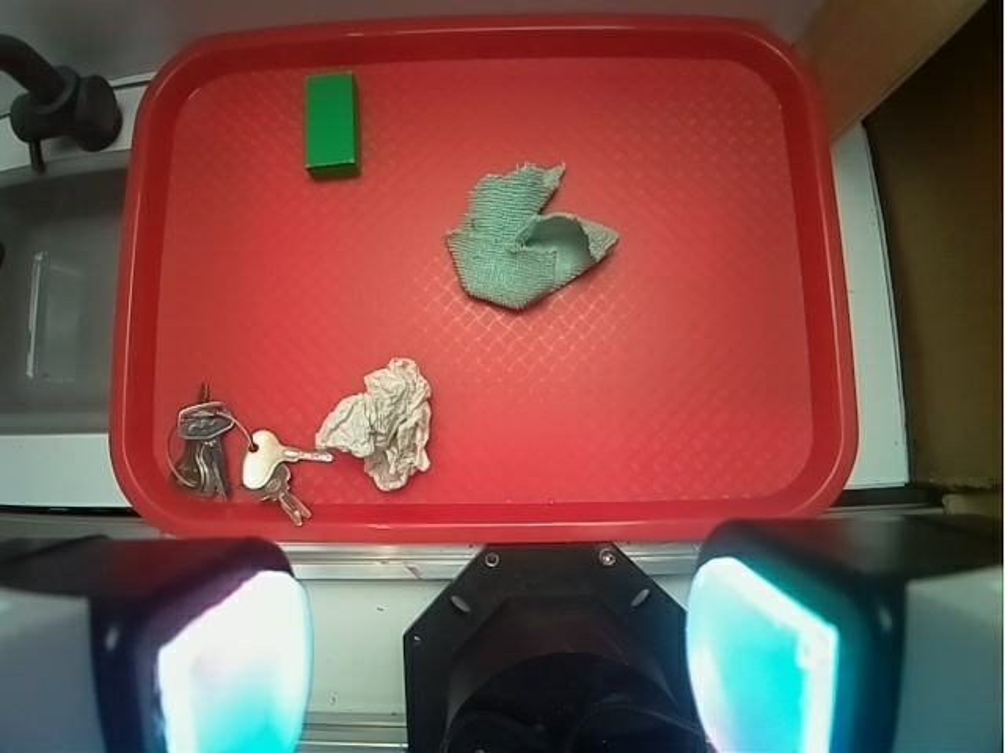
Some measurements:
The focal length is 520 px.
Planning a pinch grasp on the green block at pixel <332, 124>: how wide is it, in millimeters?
32 millimeters, roughly.
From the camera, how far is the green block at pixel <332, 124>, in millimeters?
The camera is 309 millimeters from the green block at pixel <332, 124>.
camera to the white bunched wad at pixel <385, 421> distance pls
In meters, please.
About 0.286 meters.
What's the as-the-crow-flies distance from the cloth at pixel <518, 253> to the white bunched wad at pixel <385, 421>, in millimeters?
My estimate is 122 millimeters.
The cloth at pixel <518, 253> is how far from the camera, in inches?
The cloth at pixel <518, 253> sits about 11.8 inches away.
